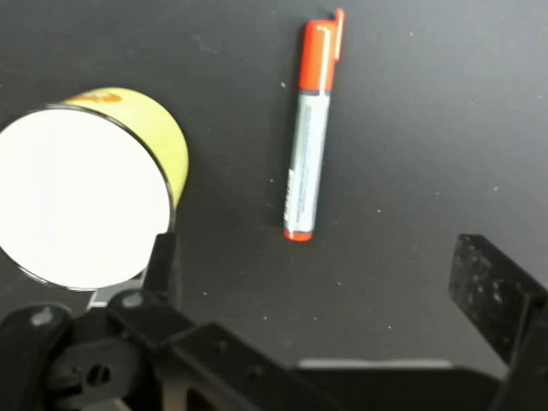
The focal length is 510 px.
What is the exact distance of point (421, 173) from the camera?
12.60 inches

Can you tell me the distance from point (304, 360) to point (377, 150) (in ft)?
0.539

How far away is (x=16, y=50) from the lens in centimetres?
28.7

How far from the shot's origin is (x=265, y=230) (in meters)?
0.335

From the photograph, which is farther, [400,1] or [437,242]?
[437,242]

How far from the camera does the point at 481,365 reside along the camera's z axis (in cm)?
37.6

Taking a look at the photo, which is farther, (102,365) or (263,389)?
(102,365)

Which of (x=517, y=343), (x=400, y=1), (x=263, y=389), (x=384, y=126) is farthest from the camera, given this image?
(x=384, y=126)

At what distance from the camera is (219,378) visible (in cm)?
8.4

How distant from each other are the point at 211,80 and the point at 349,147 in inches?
3.62

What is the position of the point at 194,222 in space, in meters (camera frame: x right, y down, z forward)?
(-0.053, 0.011, 0.333)

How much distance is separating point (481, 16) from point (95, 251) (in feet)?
0.784

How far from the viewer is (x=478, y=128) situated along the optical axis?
30.9 centimetres

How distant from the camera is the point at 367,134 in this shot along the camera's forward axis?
0.310m

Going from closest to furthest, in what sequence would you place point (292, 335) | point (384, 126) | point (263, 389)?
point (263, 389) < point (384, 126) < point (292, 335)

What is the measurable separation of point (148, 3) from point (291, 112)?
103 mm

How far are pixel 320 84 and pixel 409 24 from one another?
0.058 m

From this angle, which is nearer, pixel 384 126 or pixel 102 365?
pixel 102 365

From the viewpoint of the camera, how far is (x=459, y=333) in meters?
0.366

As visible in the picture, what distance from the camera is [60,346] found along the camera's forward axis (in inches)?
3.89

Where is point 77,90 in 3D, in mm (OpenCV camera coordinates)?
(-119, -70, 297)

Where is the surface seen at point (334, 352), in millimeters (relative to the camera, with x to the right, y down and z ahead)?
(43, 106, 374)

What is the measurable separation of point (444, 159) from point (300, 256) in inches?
4.24
